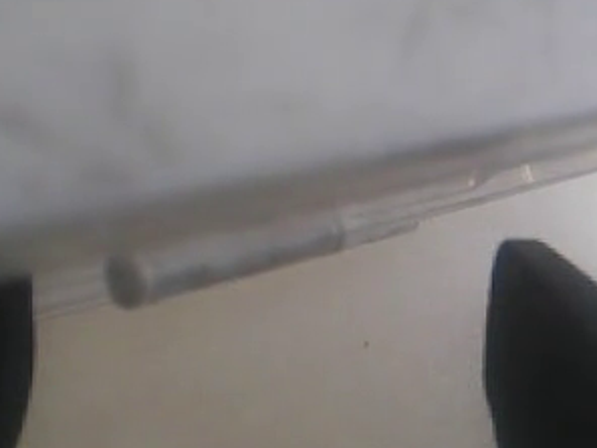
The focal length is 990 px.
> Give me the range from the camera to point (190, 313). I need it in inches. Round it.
Roughly 13 inches from the viewpoint.
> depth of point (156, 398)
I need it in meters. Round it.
Looks like 0.31 meters.
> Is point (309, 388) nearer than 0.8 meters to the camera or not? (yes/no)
yes
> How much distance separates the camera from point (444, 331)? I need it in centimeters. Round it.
Around 38 centimeters.
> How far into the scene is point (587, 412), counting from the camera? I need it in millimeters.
Close to 96 millimeters.
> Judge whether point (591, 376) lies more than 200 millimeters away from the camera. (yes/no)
no
